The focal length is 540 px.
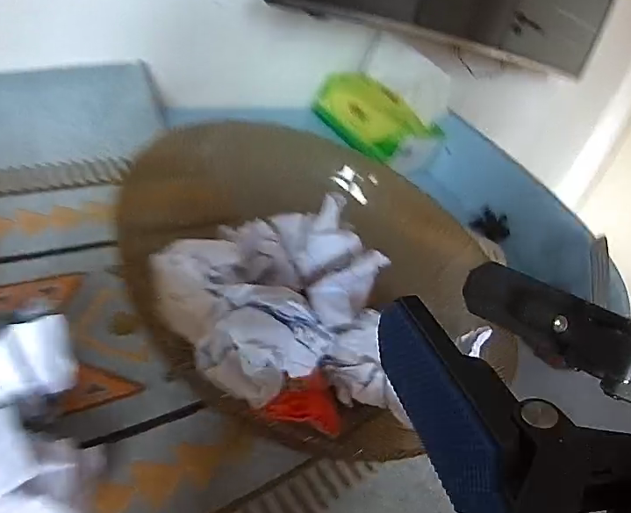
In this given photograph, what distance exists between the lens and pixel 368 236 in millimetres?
410

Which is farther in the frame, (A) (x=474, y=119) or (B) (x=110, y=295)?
(A) (x=474, y=119)

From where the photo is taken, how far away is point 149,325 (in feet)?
0.771

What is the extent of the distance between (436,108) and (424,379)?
0.566 m

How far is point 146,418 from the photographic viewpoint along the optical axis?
26.7cm

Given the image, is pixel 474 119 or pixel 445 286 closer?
pixel 445 286

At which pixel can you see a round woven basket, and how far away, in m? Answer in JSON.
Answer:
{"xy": [226, 172], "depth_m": 0.384}

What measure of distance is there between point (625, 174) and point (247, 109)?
2488mm

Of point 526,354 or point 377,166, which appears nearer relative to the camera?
point 377,166

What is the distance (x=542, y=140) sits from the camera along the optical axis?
1.613m

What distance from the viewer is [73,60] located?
1.304ft

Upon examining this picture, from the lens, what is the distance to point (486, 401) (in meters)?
0.086

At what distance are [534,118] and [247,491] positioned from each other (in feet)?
4.550

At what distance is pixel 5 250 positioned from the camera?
0.957ft

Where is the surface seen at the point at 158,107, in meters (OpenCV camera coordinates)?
(-0.142, -0.135, 0.463)

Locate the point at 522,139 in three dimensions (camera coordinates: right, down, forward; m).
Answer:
(0.597, -0.296, 1.426)

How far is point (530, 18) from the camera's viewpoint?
2.278 feet

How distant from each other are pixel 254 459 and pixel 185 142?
0.677 feet
